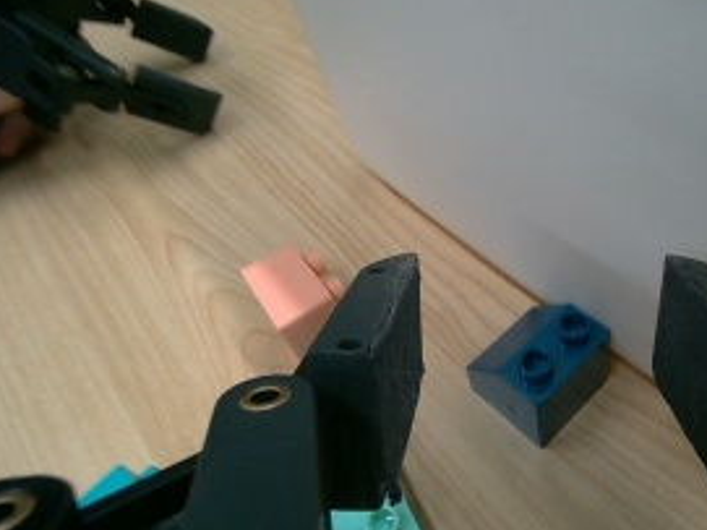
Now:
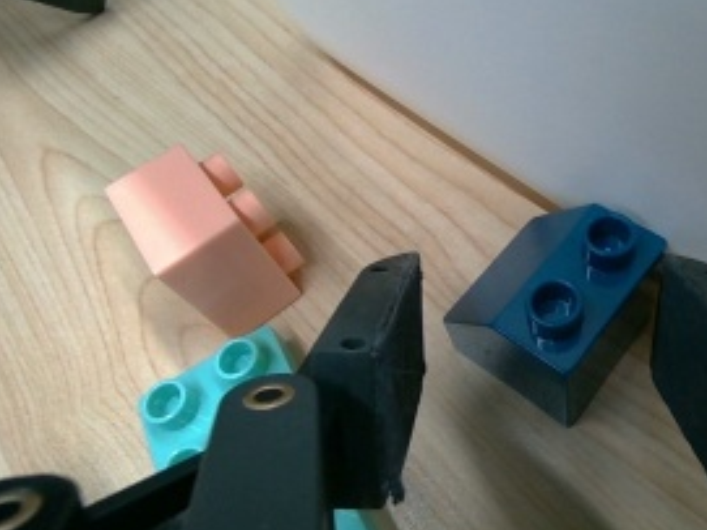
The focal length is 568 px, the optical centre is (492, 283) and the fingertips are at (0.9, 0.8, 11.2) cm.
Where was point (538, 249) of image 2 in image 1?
[530, 328]
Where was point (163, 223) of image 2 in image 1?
[281, 295]
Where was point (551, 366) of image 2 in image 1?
[531, 401]
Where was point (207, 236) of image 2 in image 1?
[310, 305]
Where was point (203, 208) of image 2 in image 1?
[307, 287]
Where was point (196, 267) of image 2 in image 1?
[302, 325]
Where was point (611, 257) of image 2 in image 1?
[575, 338]
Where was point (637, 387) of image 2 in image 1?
[598, 428]
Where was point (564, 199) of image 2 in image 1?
[548, 297]
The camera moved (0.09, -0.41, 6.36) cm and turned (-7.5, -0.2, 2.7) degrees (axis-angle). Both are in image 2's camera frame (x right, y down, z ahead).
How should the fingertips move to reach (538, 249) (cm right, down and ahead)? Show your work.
In image 1: (530, 328)
Lens distortion: small, but there's too little parallax to triangulate reliably
Estimated depth ≈ 9.8 cm
Right of the camera = (x − centre x) × depth / focal length = (538 − 492) × 9.8 / 568 = 0.8 cm
Down from the camera = (y − centre y) × depth / focal length = (249 − 283) × 9.8 / 568 = -0.6 cm
From the fingertips = (right, down, depth) − fingertips = (0.8, -0.6, 9.8) − (0.9, 0.8, 11.2) = (-0.1, -1.4, -1.4) cm
Is that point where the fingertips would close? maybe
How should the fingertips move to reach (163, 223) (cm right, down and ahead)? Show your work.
In image 1: (281, 295)
Lens distortion: small
Without the rotation = (281, 295) rotated by (7.5, 0.2, -2.7) degrees = (281, 230)
Shift in x = 281 − 163 = 118 px
Pixels from centre = 281 − 492 = -211 px
Depth = (focal length × move right − pixels from centre × move ahead) / shift = (568 × 0.09 − (-211) × 6.36) / 118 = (51.12 − (-1341.96)) / 118 = 1393.08 / 118 = 11.8 cm
Right of the camera = (x − centre x) × depth / focal length = (163 − 492) × 11.8 / 568 = -6.8 cm
Down from the camera = (y − centre y) × depth / focal length = (223 − 283) × 11.8 / 568 = -1.2 cm
From the fingertips = (right, down, depth) − fingertips = (-6.8, -1.2, 11.8) − (0.9, 0.8, 11.2) = (-7.7, -2.0, 0.6) cm
Is that point where the fingertips would close? no
